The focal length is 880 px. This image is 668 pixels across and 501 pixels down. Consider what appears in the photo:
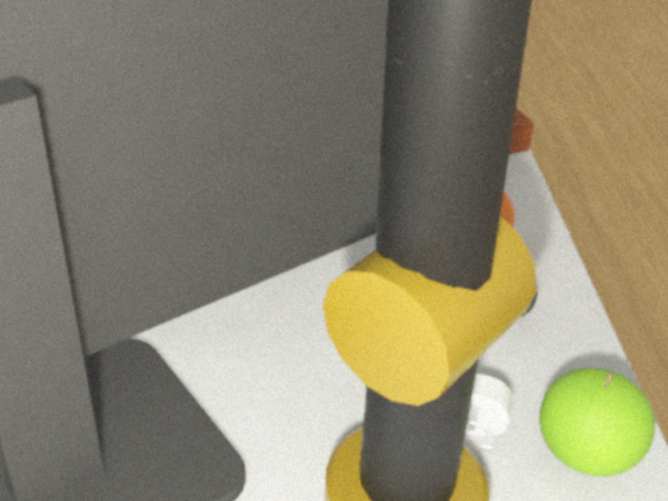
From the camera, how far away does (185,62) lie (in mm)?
460

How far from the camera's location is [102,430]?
58.2 centimetres

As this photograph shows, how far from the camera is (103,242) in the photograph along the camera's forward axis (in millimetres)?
488

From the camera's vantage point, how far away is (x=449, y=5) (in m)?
0.33

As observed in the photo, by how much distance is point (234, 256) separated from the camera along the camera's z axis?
558mm

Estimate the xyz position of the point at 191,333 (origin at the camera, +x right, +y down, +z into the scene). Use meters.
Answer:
(-0.110, 0.064, 0.675)

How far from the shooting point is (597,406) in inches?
21.80

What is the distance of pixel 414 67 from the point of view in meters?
0.35

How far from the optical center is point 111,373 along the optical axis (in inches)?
24.58

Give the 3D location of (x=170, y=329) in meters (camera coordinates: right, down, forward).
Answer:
(-0.128, 0.061, 0.678)

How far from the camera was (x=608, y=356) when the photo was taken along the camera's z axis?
2.220 ft
